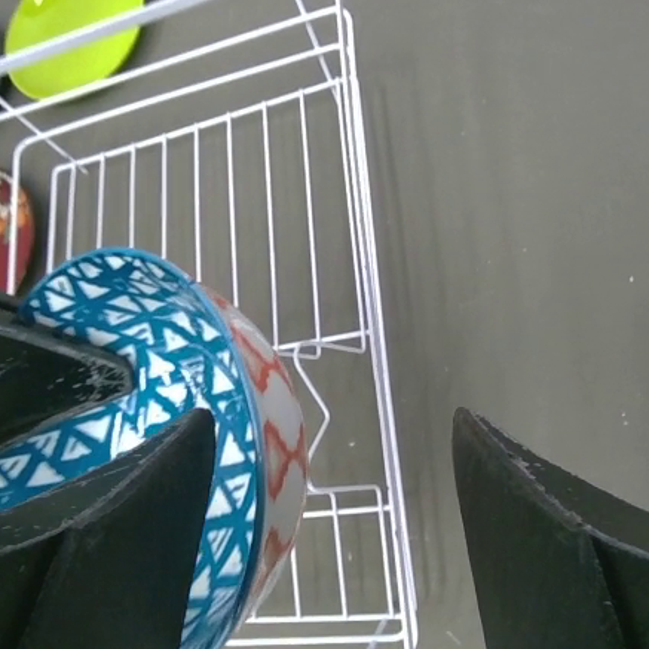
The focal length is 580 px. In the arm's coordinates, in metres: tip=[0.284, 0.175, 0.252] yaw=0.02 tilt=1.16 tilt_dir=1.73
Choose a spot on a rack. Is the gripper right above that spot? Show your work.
Rack: pixel (223, 171)
Where the gripper would land: (450, 466)
Offset right in the picture ≈ -0.167 m
Offset up in the picture ≈ 0.231 m
Picture right, in the arm's axes = (cos(yaw), sin(yaw)) = (cos(0.02), sin(0.02)) = (1.000, 0.020)
Picture up, in the arm's axes = (-sin(yaw), cos(yaw)) = (-0.020, 1.000)
Move = offset right × picture right + offset up × picture up = -0.167 × (1.000, 0.020) + 0.231 × (-0.020, 1.000) = (-0.172, 0.228) m
Target = tip + move = (0.284, 0.175) + (-0.172, 0.228) = (0.112, 0.403) m
Length of the move = √((-0.172)² + 0.228²) = 0.286 m
Lined up (within 0.02 m)? 0.286 ≥ 0.02, so no
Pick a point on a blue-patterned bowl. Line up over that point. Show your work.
Blue-patterned bowl: pixel (125, 302)
Where the gripper would land: (450, 466)
Offset right in the picture ≈ -0.067 m
Offset up in the picture ≈ 0.038 m
Picture right, in the arm's axes = (cos(yaw), sin(yaw)) = (cos(0.02), sin(0.02)) = (1.000, 0.020)
Picture up, in the arm's axes = (-sin(yaw), cos(yaw)) = (-0.020, 1.000)
Move = offset right × picture right + offset up × picture up = -0.067 × (1.000, 0.020) + 0.038 × (-0.020, 1.000) = (-0.068, 0.037) m
Target = tip + move = (0.284, 0.175) + (-0.068, 0.037) = (0.216, 0.212) m
Length of the move = √((-0.068)² + 0.037²) = 0.077 m
Lined up before moving (within 0.02 m)? 0.077 ≥ 0.02, so no
